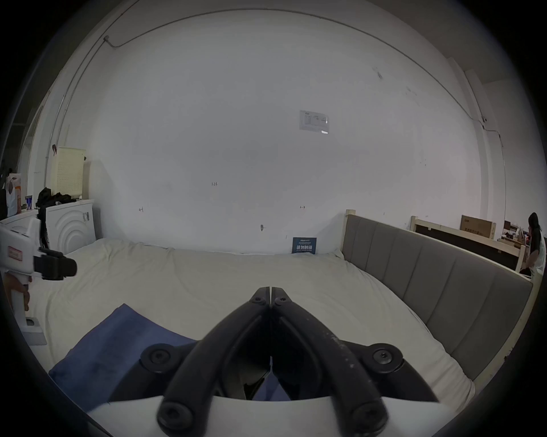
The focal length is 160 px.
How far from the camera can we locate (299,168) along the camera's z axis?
106.0cm

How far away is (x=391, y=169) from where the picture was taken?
3.655ft

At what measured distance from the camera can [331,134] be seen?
1.04 meters

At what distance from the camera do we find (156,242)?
1.04 metres

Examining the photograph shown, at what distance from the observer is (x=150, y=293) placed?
478 mm

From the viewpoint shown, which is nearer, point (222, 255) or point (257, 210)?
point (222, 255)

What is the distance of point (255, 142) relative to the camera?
3.300ft

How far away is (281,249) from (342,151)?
2.785 feet

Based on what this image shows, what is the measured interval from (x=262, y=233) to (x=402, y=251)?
0.84m

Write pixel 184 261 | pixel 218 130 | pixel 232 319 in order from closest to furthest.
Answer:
1. pixel 232 319
2. pixel 184 261
3. pixel 218 130

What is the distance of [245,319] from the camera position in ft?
0.23

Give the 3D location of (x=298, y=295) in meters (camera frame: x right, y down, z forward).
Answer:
(0.099, 0.312, 0.604)

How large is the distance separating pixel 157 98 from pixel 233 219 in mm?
1230

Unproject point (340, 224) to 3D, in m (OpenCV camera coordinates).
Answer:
(0.500, 0.041, 1.145)

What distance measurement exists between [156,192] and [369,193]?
5.366 feet

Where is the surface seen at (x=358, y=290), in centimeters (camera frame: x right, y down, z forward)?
(37.3, 31.7, 60.7)

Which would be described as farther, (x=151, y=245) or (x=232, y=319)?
(x=151, y=245)

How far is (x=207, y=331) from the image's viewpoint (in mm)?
382

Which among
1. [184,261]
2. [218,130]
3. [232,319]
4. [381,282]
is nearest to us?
[232,319]

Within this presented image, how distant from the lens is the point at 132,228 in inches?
39.78

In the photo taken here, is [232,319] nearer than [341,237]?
Yes

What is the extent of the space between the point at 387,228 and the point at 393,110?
1307 millimetres

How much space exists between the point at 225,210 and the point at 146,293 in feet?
2.34
